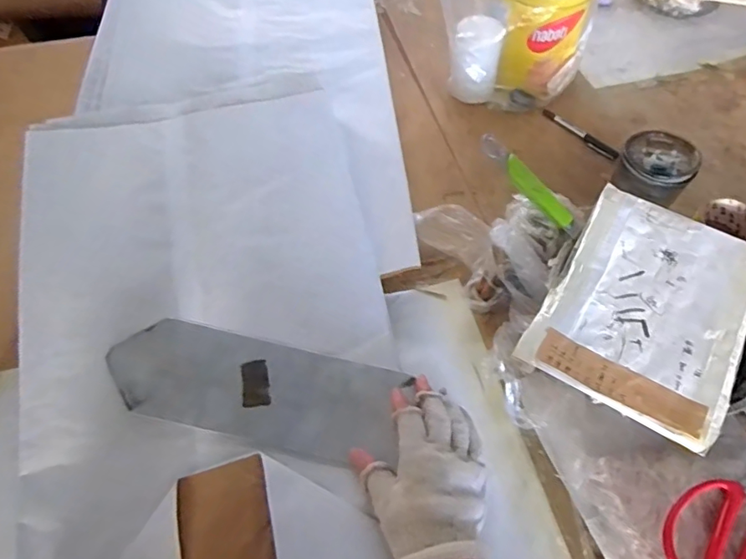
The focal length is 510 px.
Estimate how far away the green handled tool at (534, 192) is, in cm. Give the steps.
Opposite edges: (481, 138), (576, 232)
True size across the view ≈ 15.1 cm
Size in pixels = √((576 - 481)² + (232 - 138)²) = 134 px
Distance = focal length × true size / size in pixels = 510 × 15.1 / 134 = 57.5 cm
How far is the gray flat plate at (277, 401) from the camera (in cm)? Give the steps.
Opposite edges: (106, 360), (395, 427)
True size across the view ≈ 29.3 cm
Size in pixels = √((395 - 106)² + (427 - 360)²) = 297 px
Distance = focal length × true size / size in pixels = 510 × 29.3 / 297 = 50.3 cm
